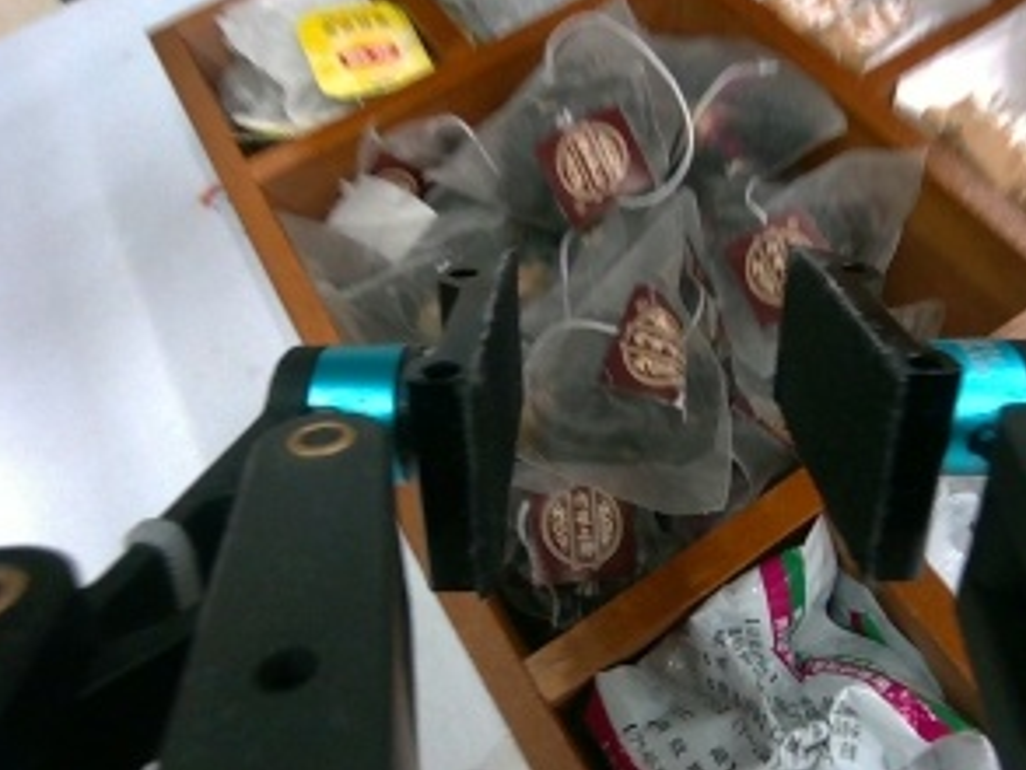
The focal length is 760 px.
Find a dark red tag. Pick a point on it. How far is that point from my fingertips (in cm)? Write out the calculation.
Where the fingertips would meet: at (651, 396), depth ≈ 11.2 cm
Dark red tag: at (593, 166), depth ≈ 15.2 cm
Ahead = object depth - fingertip depth = 15.2 - 11.2 = 4.0 cm
Right of the fingertips ≈ -0.8 cm
Down from the fingertips ≈ -4.4 cm
Total distance = √(ahead² + right² + down²) = √(4.0² + (-0.8)² + (-4.4)²) = 6.0 cm
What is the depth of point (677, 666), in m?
0.12
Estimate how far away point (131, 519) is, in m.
0.19
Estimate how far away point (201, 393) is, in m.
0.21
